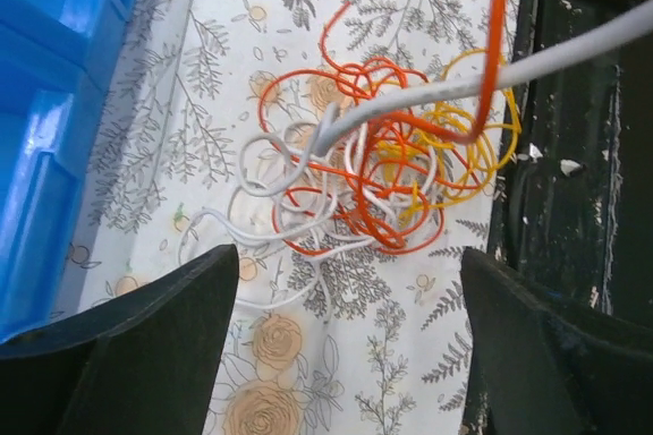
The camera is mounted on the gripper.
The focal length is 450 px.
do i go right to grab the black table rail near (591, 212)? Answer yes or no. yes
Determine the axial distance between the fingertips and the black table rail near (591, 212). approximately 10.7 cm
